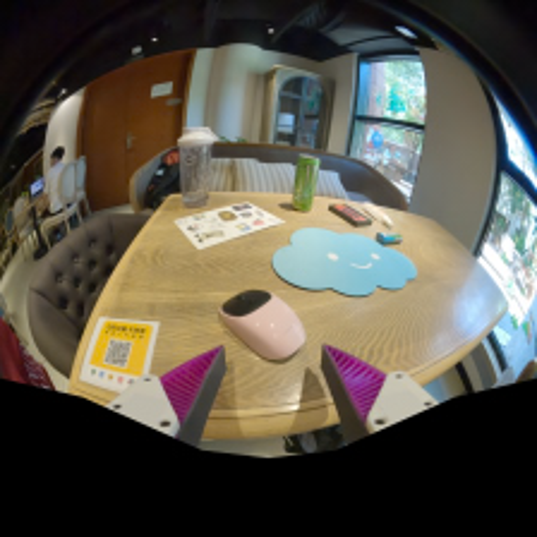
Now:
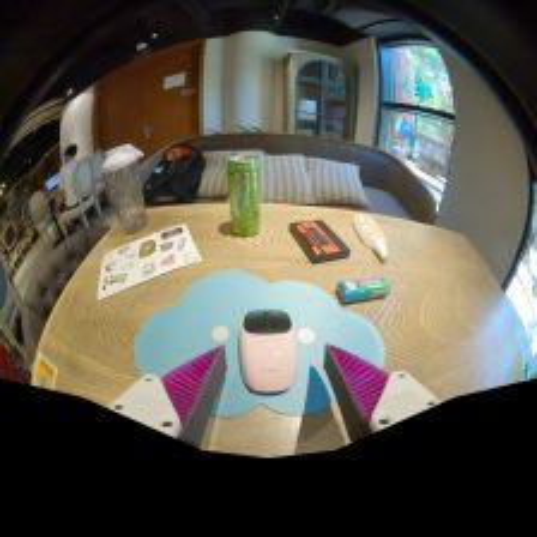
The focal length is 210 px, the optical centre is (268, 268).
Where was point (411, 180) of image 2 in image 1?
[384, 184]
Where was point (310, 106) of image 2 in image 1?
[288, 119]
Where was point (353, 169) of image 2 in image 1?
[335, 175]
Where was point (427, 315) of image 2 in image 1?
[426, 254]
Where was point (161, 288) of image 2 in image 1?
[267, 237]
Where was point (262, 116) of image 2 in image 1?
[242, 128]
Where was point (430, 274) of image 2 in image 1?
[419, 236]
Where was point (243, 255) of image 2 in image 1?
[311, 220]
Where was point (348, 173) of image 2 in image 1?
[332, 179]
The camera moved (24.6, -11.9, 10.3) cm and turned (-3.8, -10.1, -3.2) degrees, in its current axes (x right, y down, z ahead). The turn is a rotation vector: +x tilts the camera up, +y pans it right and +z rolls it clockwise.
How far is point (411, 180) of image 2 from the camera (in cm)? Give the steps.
Match in image 1: (384, 184)
Lens distortion: too large to triangulate
Depth ≈ 103.7 cm
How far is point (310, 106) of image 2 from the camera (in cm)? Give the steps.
Match in image 1: (288, 119)
Lens distortion: too large to triangulate
Depth ≈ 188.9 cm
